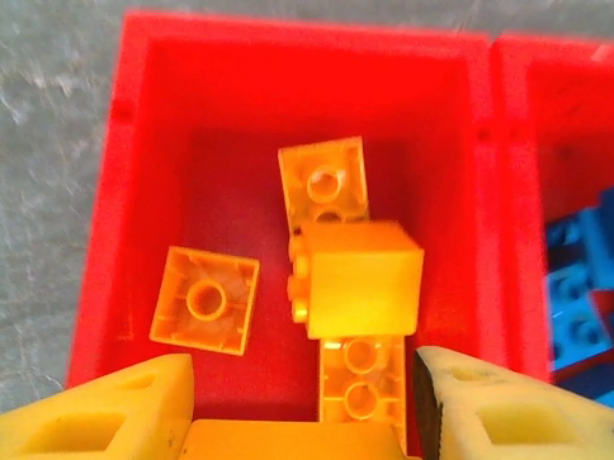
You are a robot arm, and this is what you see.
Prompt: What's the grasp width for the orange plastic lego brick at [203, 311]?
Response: roughly 32mm

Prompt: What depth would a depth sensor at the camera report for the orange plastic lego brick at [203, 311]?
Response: roughly 173mm

